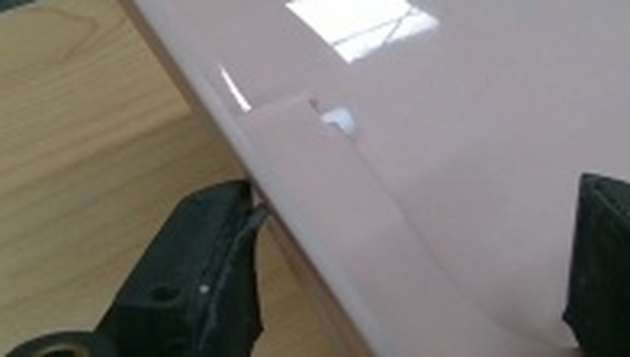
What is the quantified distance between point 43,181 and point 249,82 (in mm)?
109

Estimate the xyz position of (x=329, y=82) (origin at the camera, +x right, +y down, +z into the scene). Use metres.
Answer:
(0.003, -0.019, 0.136)

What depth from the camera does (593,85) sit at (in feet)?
0.467

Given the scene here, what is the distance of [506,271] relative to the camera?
108mm

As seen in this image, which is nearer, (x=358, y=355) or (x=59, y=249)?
(x=358, y=355)

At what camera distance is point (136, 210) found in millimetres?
214

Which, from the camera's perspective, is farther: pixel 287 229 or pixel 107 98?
pixel 107 98

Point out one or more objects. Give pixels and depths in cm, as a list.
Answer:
- lid [564,1]: 16.1 cm

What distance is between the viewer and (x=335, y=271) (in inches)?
3.15

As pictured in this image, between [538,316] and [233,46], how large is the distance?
0.256 ft

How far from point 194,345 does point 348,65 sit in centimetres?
8.3

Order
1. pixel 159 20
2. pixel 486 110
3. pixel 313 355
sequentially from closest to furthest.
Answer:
1. pixel 159 20
2. pixel 486 110
3. pixel 313 355

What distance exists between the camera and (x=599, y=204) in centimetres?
8.6

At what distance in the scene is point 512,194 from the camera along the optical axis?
0.393 feet

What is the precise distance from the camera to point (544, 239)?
0.113m

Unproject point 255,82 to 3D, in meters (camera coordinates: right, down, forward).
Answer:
(-0.011, -0.018, 0.134)

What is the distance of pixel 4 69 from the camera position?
0.760 feet

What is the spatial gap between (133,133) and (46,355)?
0.165 metres
